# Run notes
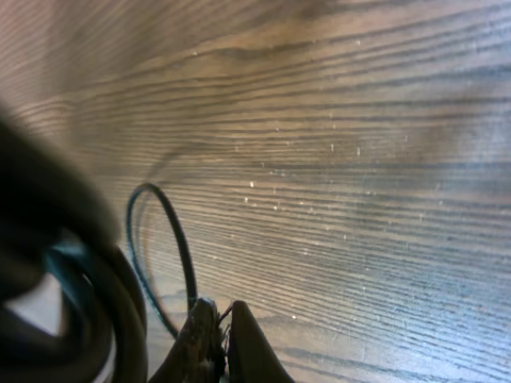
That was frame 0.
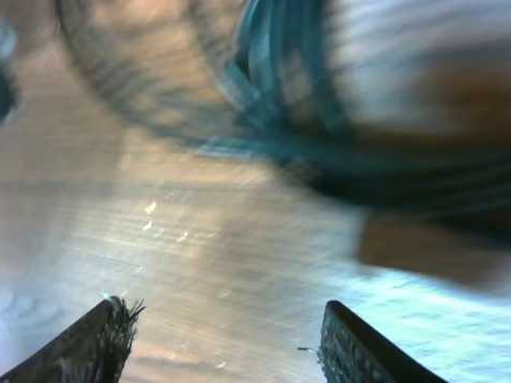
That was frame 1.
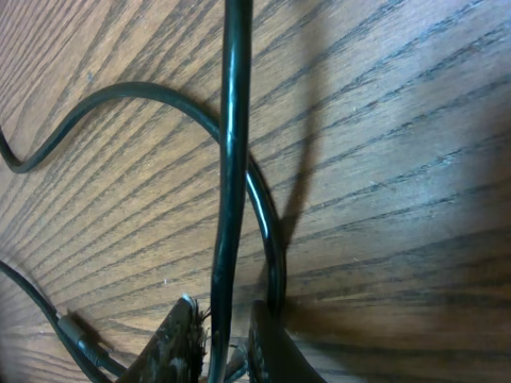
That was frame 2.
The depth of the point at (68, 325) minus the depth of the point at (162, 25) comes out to 6.1 centimeters.
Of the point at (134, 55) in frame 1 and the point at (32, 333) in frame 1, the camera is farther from the point at (32, 333) in frame 1.
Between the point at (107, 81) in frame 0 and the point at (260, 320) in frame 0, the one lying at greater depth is the point at (107, 81) in frame 0.
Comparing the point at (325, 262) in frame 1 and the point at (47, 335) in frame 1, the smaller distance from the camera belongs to the point at (325, 262) in frame 1.
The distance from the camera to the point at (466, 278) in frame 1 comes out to 9.8 centimeters.
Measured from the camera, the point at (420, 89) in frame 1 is 8.9 centimeters away.
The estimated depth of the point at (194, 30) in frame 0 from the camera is 20.6 centimeters.
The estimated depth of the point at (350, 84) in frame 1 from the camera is 9.6 centimeters.
